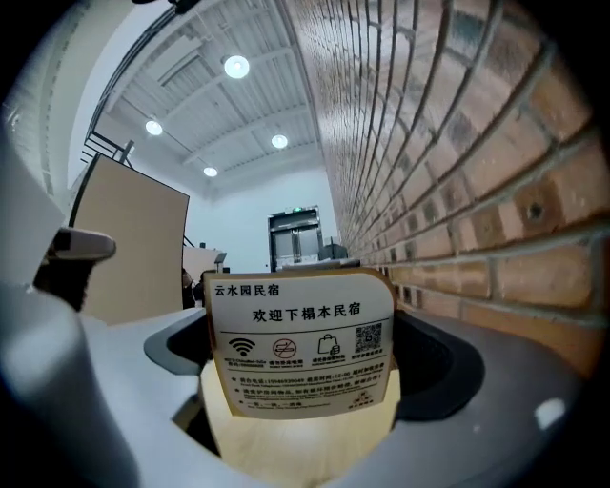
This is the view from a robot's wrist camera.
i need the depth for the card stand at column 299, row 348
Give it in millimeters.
75 mm.
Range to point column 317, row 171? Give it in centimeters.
484.9 cm.
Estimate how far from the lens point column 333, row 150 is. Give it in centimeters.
148.6 cm or so.
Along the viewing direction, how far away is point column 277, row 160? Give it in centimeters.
About 527.8 cm.
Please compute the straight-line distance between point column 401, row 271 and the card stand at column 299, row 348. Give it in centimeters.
They're about 41.0 cm apart.
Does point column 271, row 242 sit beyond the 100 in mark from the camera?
yes
